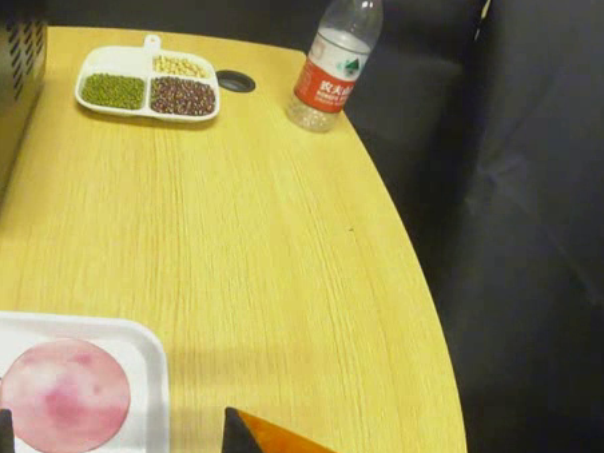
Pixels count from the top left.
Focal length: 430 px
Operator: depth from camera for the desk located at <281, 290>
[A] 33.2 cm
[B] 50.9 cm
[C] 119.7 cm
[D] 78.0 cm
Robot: [A] 33.2 cm
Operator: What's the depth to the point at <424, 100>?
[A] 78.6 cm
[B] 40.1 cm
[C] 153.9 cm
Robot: [A] 78.6 cm
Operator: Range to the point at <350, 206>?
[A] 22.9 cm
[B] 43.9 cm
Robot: [B] 43.9 cm
